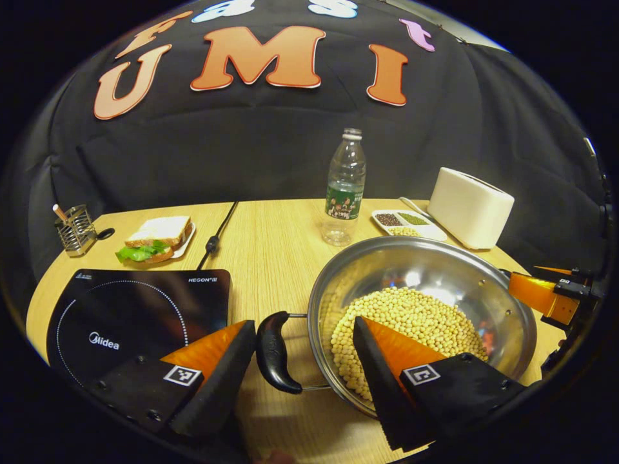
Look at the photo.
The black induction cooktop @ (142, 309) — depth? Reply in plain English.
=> Depth: 14.7 cm.
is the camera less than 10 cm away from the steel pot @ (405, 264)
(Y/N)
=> N.
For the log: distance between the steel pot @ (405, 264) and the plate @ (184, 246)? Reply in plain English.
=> Somewhere around 36.1 cm.
